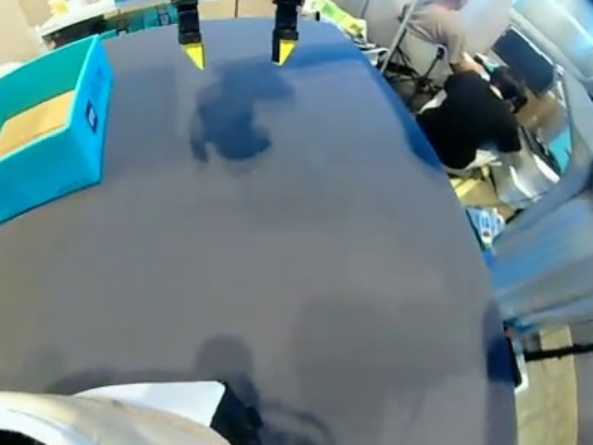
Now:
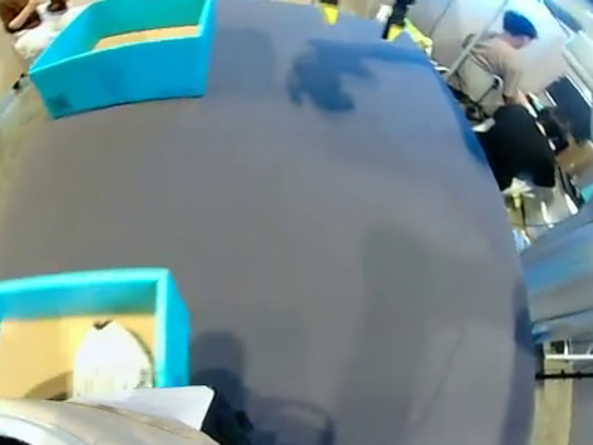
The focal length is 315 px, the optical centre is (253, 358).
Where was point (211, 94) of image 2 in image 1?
[112, 174]
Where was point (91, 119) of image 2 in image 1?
[3, 233]
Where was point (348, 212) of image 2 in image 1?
[274, 293]
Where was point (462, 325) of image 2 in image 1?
[422, 384]
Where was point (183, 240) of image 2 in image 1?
[108, 370]
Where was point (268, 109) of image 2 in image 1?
[172, 178]
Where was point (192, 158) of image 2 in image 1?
[100, 268]
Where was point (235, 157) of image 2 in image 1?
[143, 256]
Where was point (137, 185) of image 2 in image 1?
[55, 312]
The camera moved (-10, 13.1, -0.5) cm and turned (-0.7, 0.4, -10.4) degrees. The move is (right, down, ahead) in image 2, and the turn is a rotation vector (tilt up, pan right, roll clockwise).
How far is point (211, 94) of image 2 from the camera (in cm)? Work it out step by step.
In image 1: (112, 174)
Lens distortion: too large to triangulate
Depth by eye ≈ 41.3 cm
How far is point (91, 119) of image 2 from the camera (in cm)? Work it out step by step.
In image 1: (3, 233)
Lens distortion: too large to triangulate
Depth by eye ≈ 38.7 cm
